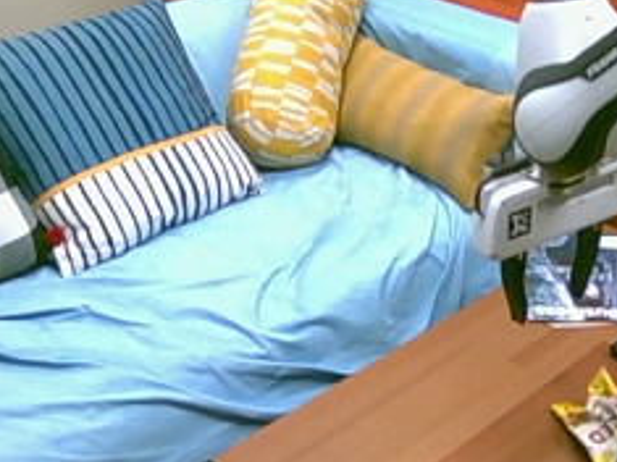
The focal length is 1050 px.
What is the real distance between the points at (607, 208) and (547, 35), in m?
0.233
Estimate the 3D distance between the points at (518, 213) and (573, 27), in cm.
19.4
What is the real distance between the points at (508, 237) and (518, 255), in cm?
3.8
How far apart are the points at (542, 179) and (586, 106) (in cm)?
18.8
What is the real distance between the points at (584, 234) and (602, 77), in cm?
32.0
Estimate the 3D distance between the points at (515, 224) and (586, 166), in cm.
16.9
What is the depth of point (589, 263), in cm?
117.8
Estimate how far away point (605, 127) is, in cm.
87.7
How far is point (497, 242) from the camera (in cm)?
106.8
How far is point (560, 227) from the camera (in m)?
1.113
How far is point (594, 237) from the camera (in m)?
1.164
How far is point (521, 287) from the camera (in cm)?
112.9
